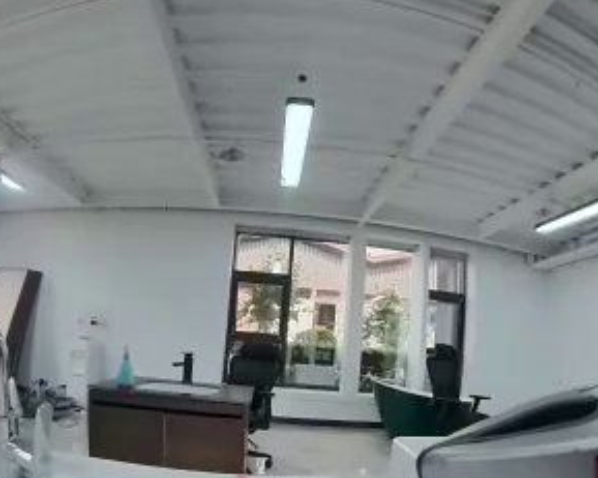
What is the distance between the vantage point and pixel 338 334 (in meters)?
3.806

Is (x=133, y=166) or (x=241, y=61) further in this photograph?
(x=133, y=166)

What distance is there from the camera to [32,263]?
11.180ft

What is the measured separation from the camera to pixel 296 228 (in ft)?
13.482

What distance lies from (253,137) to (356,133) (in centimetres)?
89.6

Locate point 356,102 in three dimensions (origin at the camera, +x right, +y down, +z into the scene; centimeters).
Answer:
(43.5, -104.4, 242.8)

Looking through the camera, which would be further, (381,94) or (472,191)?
(472,191)

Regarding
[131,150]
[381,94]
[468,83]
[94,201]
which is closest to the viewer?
[468,83]

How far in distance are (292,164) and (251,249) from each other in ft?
5.376

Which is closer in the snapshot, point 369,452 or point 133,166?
point 369,452

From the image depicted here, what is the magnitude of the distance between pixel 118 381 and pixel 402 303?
11.801 ft

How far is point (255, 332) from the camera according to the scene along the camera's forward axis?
12.147ft

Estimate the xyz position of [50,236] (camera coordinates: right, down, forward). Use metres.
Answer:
(-3.286, -0.233, 3.583)

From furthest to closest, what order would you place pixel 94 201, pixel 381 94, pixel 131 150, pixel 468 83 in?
1. pixel 94 201
2. pixel 131 150
3. pixel 381 94
4. pixel 468 83

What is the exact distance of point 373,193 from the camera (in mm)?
3650

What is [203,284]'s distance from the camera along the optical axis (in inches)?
146.46

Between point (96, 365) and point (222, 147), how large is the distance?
282.1 centimetres

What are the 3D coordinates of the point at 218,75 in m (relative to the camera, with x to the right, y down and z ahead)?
(-0.541, -1.183, 2.206)

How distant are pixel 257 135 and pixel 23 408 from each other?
11.408 ft

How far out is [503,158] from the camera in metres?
2.765

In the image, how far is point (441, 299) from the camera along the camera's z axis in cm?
411.4

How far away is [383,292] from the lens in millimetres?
4042

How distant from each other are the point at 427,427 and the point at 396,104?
2830 mm
